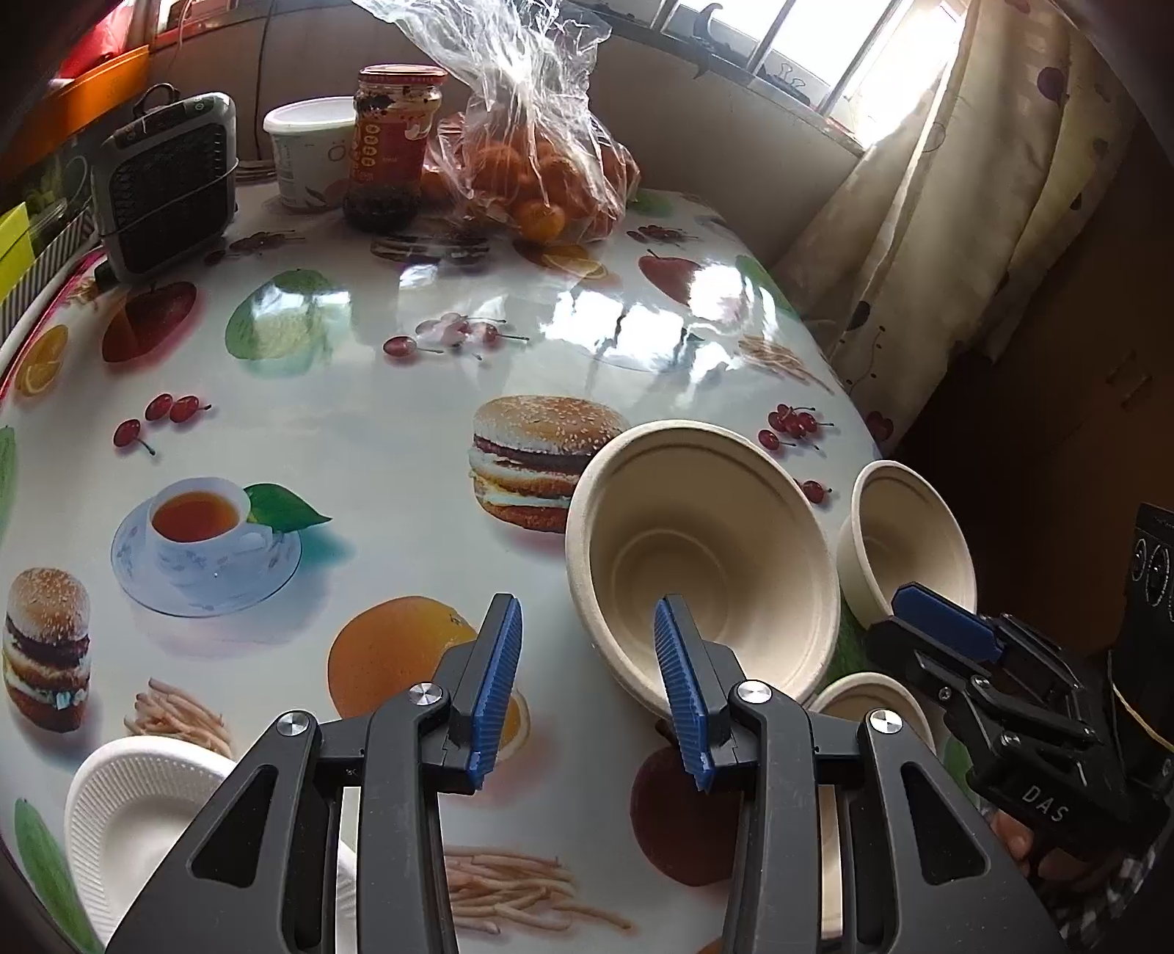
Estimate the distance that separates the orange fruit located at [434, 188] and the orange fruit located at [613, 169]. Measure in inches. 6.4
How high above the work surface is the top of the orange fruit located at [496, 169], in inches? 2.6
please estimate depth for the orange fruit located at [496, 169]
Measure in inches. 11.2
